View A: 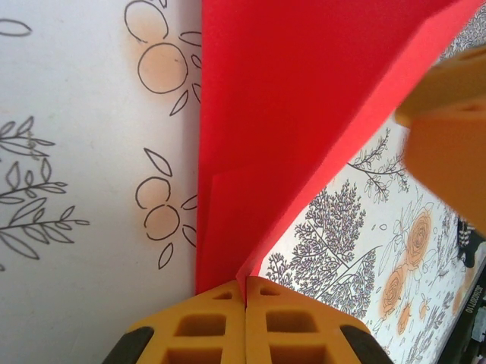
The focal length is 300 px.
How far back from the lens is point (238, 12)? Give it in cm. 7 cm
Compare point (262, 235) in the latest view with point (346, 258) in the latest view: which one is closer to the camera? point (262, 235) in the latest view
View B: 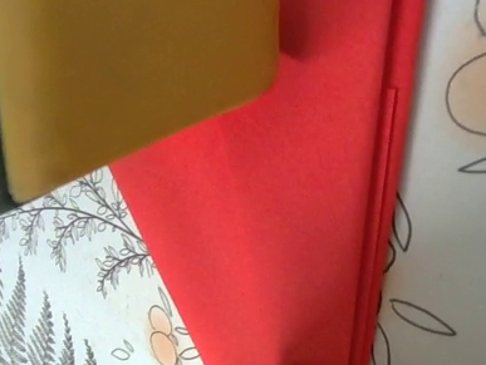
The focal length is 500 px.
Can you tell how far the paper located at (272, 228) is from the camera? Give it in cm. 9 cm
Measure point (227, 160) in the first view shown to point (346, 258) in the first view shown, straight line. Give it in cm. 9 cm
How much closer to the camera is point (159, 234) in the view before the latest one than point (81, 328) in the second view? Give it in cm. 8 cm
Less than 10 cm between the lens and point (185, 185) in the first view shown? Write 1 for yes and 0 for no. 1
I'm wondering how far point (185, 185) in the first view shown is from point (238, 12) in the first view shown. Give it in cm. 4 cm
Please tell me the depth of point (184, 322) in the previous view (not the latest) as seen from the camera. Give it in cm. 7 cm
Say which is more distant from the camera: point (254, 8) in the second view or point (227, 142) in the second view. point (227, 142) in the second view
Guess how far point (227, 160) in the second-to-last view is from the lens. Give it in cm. 8 cm
